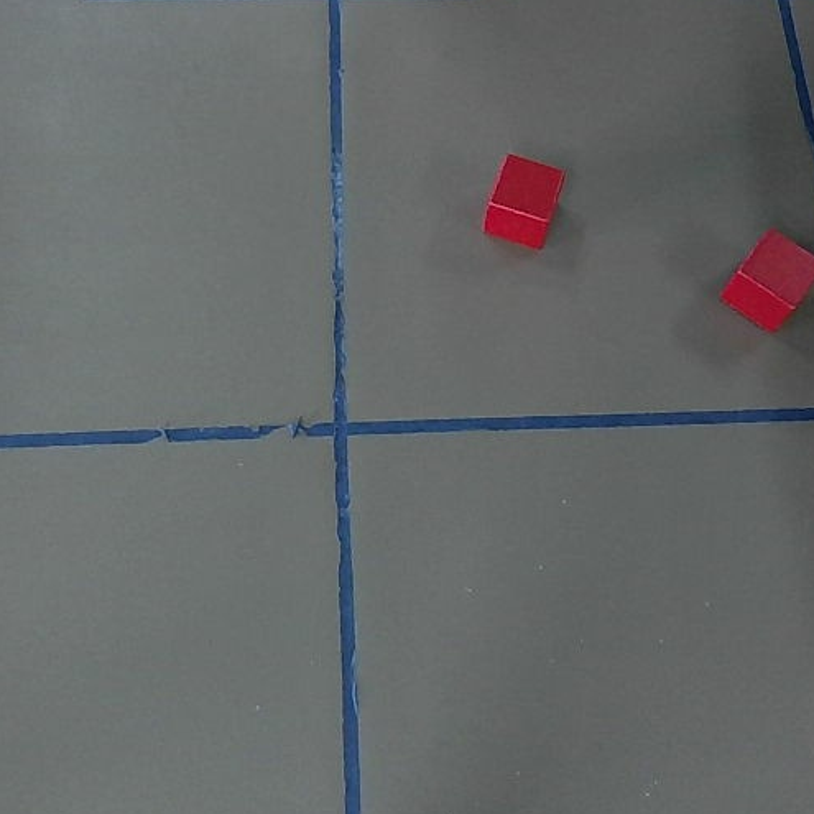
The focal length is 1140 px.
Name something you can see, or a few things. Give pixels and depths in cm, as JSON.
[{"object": "red block", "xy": [523, 203], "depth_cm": 86.2}]
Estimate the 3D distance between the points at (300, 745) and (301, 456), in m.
0.195
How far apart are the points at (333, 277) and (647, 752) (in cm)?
40.6
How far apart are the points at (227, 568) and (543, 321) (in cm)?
29.9
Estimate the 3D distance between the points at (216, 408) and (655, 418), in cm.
32.7
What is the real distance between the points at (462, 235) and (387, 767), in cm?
39.5
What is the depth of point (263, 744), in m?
0.749
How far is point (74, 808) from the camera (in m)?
0.727
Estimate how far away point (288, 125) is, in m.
0.940
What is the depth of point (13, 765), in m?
0.736
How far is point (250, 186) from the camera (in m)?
0.918
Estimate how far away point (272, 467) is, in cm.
82.1
